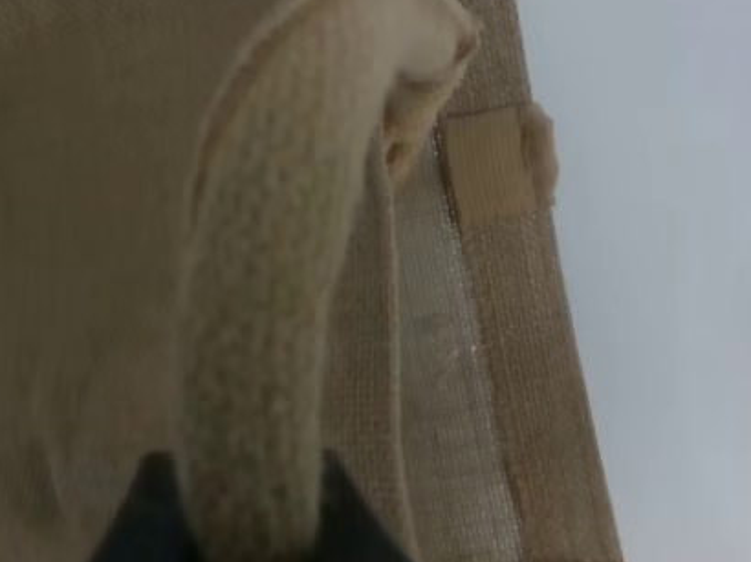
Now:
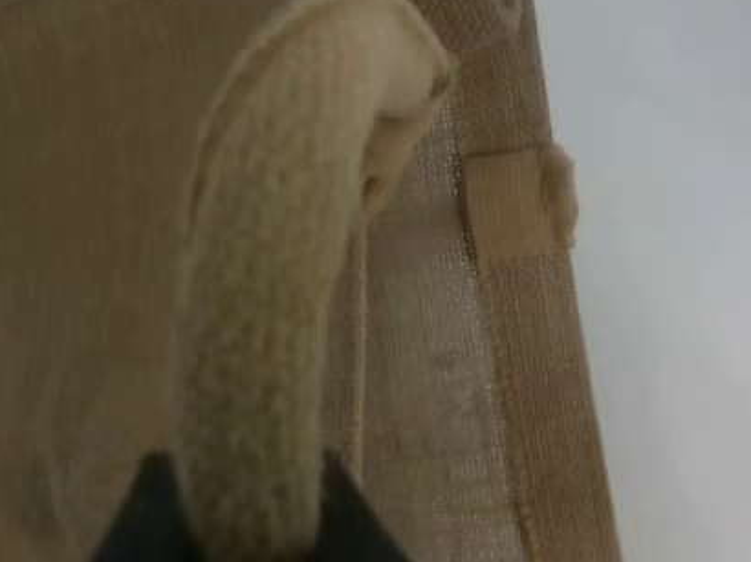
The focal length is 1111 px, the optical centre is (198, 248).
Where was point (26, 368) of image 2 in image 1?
[23, 352]
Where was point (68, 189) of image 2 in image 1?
[65, 167]
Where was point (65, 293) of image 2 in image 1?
[62, 275]
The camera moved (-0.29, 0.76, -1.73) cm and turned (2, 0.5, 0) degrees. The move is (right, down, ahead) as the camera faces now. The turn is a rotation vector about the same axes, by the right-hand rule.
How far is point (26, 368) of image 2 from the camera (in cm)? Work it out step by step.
Match in image 1: (23, 352)
Lens distortion: small
Without the rotation = (23, 352) rotated by (-2, -0.5, 0) degrees = (12, 391)
Parallax in y = 391 - 368 = 23 px
Pixels from centre = 391 - 248 = 143 px
Depth = (focal length * move down - pixels from centre * move ahead) / parallax = (1111 * 0.76 - 143 * (-1.73)) / 23 = (844.36 - (-247.39)) / 23 = 1091.75 / 23 = 47.5 cm
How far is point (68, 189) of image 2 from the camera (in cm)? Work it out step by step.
Match in image 1: (65, 167)
Lens distortion: small
Without the rotation = (65, 167) rotated by (-2, -0.5, 0) degrees = (55, 206)
Parallax in y = 206 - 189 = 17 px
Pixels from centre = 206 - 248 = -42 px
Depth = (focal length * move down - pixels from centre * move ahead) / parallax = (1111 * 0.76 - (-42) * (-1.73)) / 17 = (844.36 - 72.66) / 17 = 771.7 / 17 = 45.4 cm
